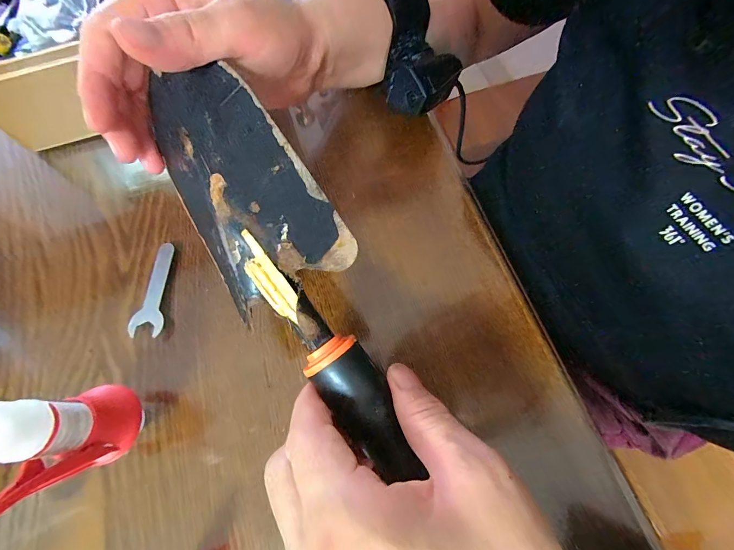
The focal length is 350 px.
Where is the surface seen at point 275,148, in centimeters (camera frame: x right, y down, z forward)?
(-4.3, -5.9, 16.1)

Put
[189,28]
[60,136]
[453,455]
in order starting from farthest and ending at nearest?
1. [60,136]
2. [189,28]
3. [453,455]

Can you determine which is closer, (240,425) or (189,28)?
(189,28)

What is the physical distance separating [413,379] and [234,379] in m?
0.130

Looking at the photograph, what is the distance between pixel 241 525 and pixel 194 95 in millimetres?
230

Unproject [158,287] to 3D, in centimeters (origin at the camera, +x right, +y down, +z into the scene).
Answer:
(-14.7, 0.9, 24.2)

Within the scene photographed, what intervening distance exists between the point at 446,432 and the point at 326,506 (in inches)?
2.04

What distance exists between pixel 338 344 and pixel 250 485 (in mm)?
115

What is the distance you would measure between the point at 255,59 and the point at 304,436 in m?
0.181

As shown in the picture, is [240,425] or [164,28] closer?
[164,28]

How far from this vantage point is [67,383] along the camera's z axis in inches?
8.79

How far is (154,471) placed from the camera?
20.8cm

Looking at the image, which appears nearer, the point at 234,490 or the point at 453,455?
the point at 453,455

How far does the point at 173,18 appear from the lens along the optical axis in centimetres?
14.6

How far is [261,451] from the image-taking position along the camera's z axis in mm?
207

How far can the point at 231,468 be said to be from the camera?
0.207 meters

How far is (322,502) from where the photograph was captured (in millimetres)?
113

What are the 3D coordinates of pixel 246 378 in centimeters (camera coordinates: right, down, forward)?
(-8.0, 6.8, 22.7)

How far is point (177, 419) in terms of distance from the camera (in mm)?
218

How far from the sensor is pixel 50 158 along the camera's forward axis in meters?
0.300

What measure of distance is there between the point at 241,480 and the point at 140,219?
0.673 ft

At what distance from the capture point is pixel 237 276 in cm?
17.0

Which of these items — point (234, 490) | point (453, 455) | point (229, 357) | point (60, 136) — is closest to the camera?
point (453, 455)
